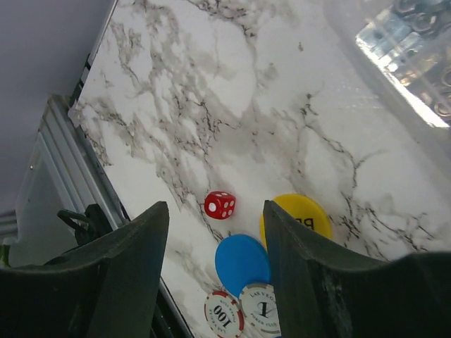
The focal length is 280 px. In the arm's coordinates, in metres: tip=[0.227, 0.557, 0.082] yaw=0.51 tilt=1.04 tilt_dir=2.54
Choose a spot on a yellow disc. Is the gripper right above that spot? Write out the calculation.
Yellow disc: at (301, 207)
Spot straight below the gripper: (271, 197)
Error right in the picture ≈ 0.023 m
Error up in the picture ≈ -0.005 m
Picture right, in the arm's axes = (cos(yaw), sin(yaw)) = (cos(0.51), sin(0.51)) = (0.873, 0.488)
Picture up, in the arm's axes = (-sin(yaw), cos(yaw)) = (-0.488, 0.873)
Move = error right · picture right + error up · picture up = 0.023 · (0.873, 0.488) + (-0.005) · (-0.488, 0.873) = (0.023, 0.007) m
Goal = tip + move = (0.227, 0.557) + (0.023, 0.007) = (0.250, 0.564) m
Length of the move = √(0.023² + 0.007²) = 0.024 m
Lined up (within 0.02 m)? 0.024 ≥ 0.02, so no
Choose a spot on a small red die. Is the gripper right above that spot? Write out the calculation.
Small red die: at (220, 202)
Spot straight below the gripper: (271, 197)
Error right in the picture ≈ -0.035 m
Error up in the picture ≈ -0.003 m
Picture right, in the arm's axes = (cos(yaw), sin(yaw)) = (cos(0.51), sin(0.51)) = (0.873, 0.488)
Picture up, in the arm's axes = (-sin(yaw), cos(yaw)) = (-0.488, 0.873)
Move = error right · picture right + error up · picture up = -0.035 · (0.873, 0.488) + (-0.003) · (-0.488, 0.873) = (-0.029, -0.020) m
Goal = tip + move = (0.227, 0.557) + (-0.029, -0.020) = (0.198, 0.537) m
Length of the move = √((-0.029)² + (-0.020)²) = 0.035 m
Lined up (within 0.02 m)? 0.035 ≥ 0.02, so no
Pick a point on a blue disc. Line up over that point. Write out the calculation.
Blue disc: at (242, 260)
Spot straight below the gripper: (271, 197)
Error right in the picture ≈ -0.024 m
Error up in the picture ≈ -0.049 m
Picture right, in the arm's axes = (cos(yaw), sin(yaw)) = (cos(0.51), sin(0.51)) = (0.873, 0.488)
Picture up, in the arm's axes = (-sin(yaw), cos(yaw)) = (-0.488, 0.873)
Move = error right · picture right + error up · picture up = -0.024 · (0.873, 0.488) + (-0.049) · (-0.488, 0.873) = (0.003, -0.054) m
Goal = tip + move = (0.227, 0.557) + (0.003, -0.054) = (0.230, 0.503) m
Length of the move = √(0.003² + (-0.054)²) = 0.054 m
Already lined up (within 0.02 m)? 0.054 ≥ 0.02, so no
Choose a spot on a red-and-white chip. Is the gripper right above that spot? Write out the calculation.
Red-and-white chip: at (224, 317)
Spot straight below the gripper: (271, 197)
Error right in the picture ≈ -0.048 m
Error up in the picture ≈ -0.102 m
Picture right, in the arm's axes = (cos(yaw), sin(yaw)) = (cos(0.51), sin(0.51)) = (0.873, 0.488)
Picture up, in the arm's axes = (-sin(yaw), cos(yaw)) = (-0.488, 0.873)
Move = error right · picture right + error up · picture up = -0.048 · (0.873, 0.488) + (-0.102) · (-0.488, 0.873) = (0.008, -0.112) m
Goal = tip + move = (0.227, 0.557) + (0.008, -0.112) = (0.235, 0.445) m
Length of the move = √(0.008² + (-0.112)²) = 0.112 m
Lined up (within 0.02 m)? 0.112 ≥ 0.02, so no
